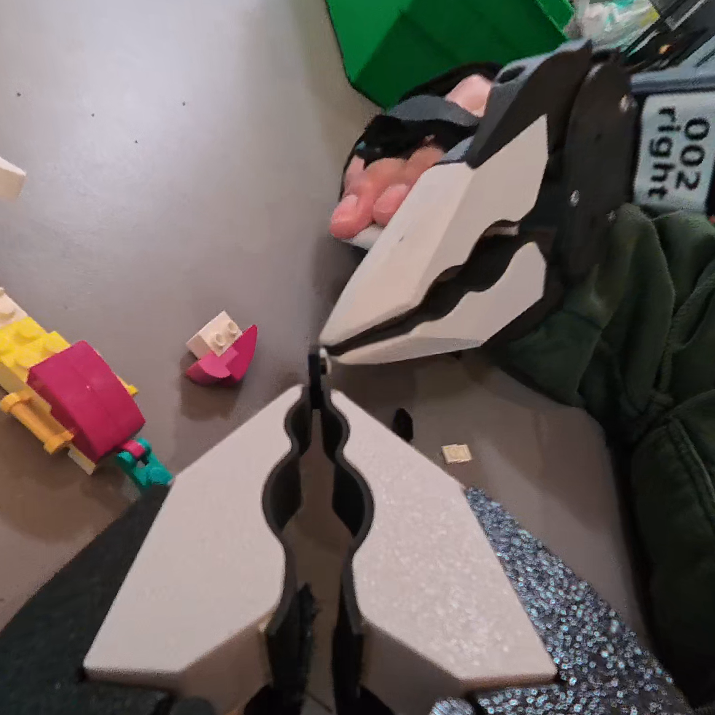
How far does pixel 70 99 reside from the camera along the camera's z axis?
0.19 metres

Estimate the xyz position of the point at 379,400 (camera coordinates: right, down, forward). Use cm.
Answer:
(0.8, 2.2, 21.8)

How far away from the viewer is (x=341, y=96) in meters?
0.36

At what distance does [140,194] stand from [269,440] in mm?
125

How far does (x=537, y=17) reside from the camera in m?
0.36

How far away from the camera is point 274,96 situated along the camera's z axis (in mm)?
296

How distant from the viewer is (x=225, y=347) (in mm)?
162

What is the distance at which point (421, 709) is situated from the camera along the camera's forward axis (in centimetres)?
6.2

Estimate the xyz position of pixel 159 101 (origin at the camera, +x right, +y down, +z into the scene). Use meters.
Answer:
(-0.085, -0.103, 0.223)

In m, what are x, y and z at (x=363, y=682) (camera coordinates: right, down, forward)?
(0.001, 0.050, 0.068)

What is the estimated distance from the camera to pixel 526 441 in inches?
11.45

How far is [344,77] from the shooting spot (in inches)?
14.95

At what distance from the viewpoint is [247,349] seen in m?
0.17

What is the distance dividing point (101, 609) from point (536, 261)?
181mm
